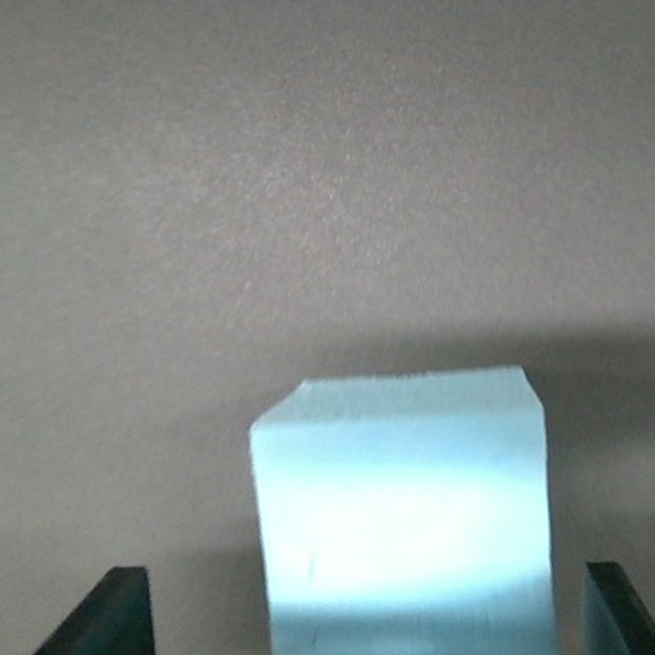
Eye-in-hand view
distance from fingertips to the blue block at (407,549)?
My estimate: 38 mm.

